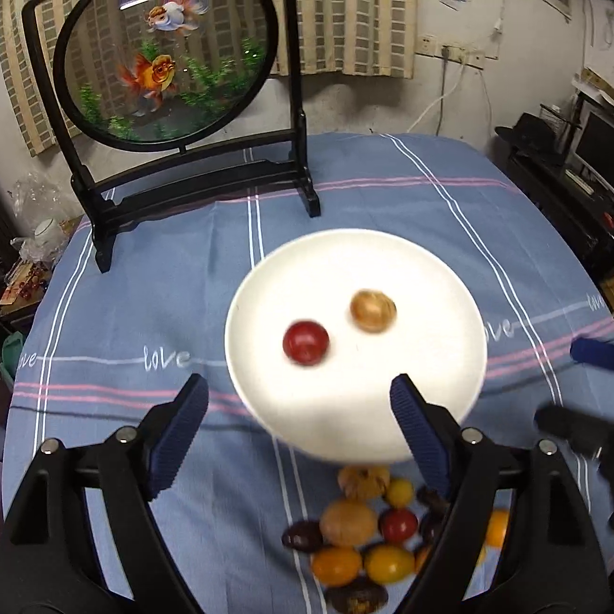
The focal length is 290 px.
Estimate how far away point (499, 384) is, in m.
0.240
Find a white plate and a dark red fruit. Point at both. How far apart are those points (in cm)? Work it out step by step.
White plate: at (330, 410), depth ≈ 24.4 cm
Dark red fruit: at (307, 339), depth ≈ 24.8 cm
Offset across the image ≈ 6.7 cm
Depth offset = 24.8 - 24.4 = 0.4 cm
Total distance = √(offset across the image² + depth offset²) = √(6.7² + 0.4²) = 6.7 cm
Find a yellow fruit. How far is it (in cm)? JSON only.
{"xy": [398, 493], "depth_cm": 18.4}
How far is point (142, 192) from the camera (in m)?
0.389
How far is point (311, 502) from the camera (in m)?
0.199
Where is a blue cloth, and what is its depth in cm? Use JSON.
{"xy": [121, 337], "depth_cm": 29.9}
